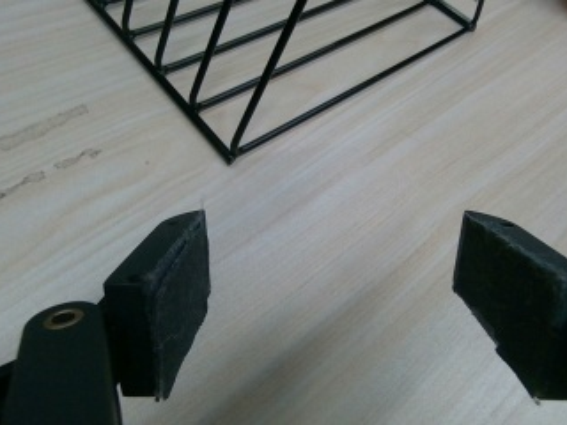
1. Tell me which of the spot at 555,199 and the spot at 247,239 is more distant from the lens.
The spot at 555,199, by depth.
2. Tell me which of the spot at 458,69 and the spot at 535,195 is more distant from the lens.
The spot at 458,69, by depth.
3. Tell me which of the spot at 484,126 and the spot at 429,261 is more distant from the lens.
The spot at 484,126, by depth.
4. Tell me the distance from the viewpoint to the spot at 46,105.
The camera is 183 millimetres from the spot at 46,105.
